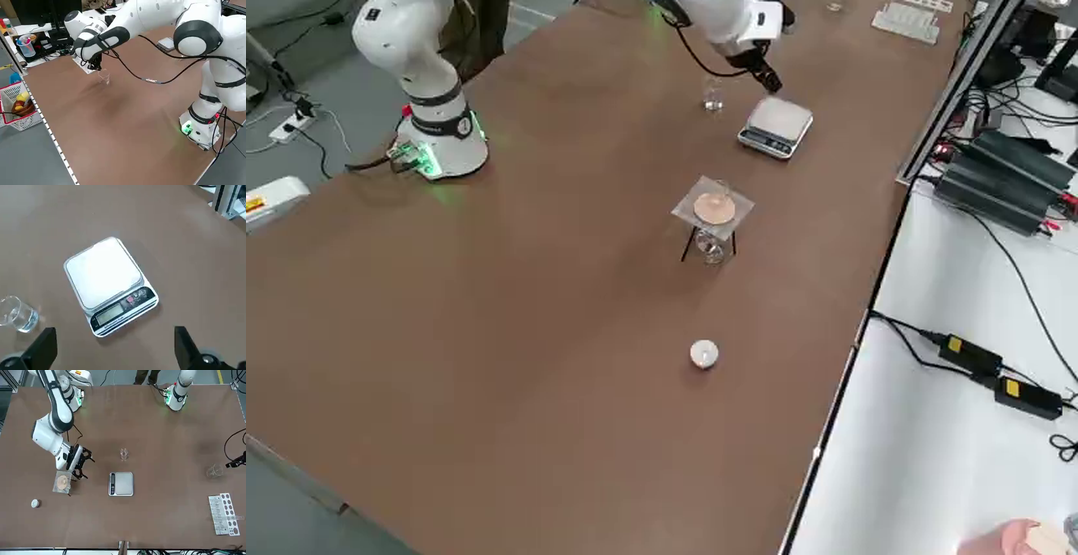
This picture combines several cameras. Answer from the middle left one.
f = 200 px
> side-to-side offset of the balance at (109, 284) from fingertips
0.033 metres left.
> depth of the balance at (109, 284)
0.423 metres.
